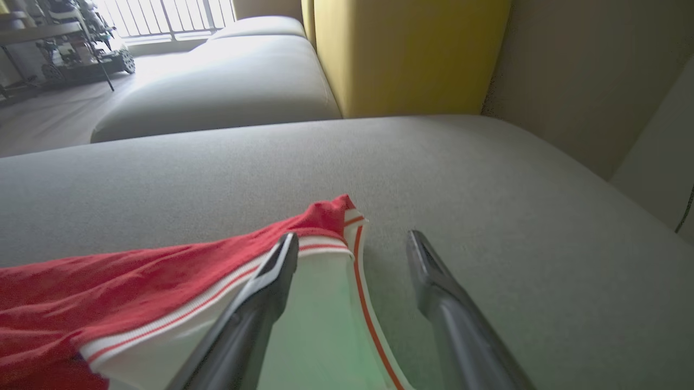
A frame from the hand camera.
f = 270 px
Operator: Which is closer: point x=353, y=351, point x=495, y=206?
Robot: point x=353, y=351
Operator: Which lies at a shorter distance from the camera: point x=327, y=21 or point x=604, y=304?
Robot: point x=604, y=304
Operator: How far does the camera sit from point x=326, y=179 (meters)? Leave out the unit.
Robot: 0.297
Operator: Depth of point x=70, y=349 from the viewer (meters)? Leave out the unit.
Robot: 0.135
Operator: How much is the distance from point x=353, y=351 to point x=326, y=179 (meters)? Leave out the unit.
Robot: 0.183
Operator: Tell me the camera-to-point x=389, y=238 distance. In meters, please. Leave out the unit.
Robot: 0.232
